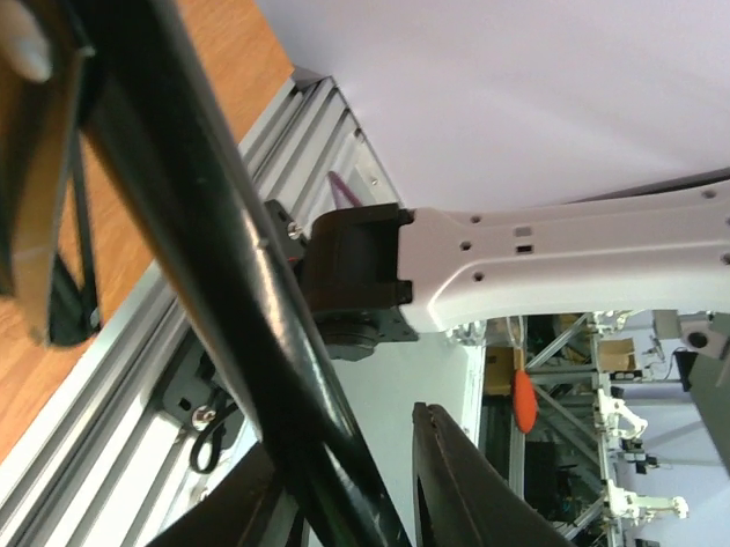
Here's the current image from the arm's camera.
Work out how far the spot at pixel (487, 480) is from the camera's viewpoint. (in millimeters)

Maybe 66 mm.

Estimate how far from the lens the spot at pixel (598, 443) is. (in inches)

Estimated at 117.1 in.

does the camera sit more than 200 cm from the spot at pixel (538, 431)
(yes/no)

yes

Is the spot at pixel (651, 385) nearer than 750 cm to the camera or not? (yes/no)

yes

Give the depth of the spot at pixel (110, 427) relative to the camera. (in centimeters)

Depth: 25.7 cm.

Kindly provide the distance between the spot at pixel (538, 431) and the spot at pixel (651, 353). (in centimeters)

About 98.2 cm, straight-line.

